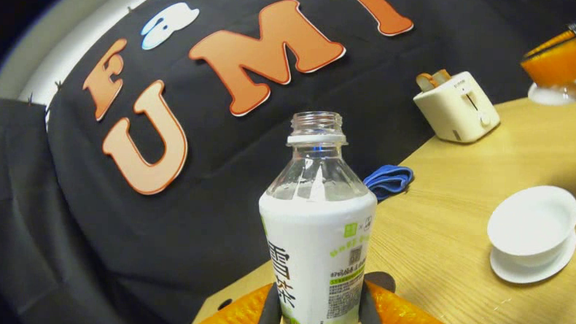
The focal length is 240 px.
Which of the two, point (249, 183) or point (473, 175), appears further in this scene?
point (249, 183)

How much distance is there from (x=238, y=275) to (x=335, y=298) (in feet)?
2.024

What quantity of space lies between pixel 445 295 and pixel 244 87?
581mm

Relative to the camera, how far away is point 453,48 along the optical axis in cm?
46.9

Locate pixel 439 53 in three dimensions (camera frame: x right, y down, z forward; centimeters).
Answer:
(41.0, -37.2, 49.7)

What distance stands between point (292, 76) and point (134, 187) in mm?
545

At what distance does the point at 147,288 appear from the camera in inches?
21.96

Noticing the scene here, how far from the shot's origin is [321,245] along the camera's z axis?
0.076m

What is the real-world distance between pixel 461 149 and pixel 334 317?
49.8 cm

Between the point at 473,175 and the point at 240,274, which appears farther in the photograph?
the point at 240,274

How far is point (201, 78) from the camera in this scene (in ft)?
1.777

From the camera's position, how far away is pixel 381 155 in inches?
23.21

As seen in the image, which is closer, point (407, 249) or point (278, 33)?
point (407, 249)

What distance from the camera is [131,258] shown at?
0.550 meters

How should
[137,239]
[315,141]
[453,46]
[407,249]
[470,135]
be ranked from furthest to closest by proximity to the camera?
[137,239], [453,46], [470,135], [407,249], [315,141]

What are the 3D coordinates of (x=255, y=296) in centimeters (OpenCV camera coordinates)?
(-1.9, 7.6, 10.0)

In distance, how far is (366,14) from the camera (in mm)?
539

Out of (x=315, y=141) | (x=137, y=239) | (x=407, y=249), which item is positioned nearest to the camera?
(x=315, y=141)

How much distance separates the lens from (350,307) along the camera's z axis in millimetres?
86

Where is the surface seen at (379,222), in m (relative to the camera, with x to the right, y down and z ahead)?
(0.165, 0.122, 0.385)

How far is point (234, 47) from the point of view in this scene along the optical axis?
0.529 meters

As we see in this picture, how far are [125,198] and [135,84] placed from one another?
38.5cm

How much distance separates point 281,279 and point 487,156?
1.401 feet
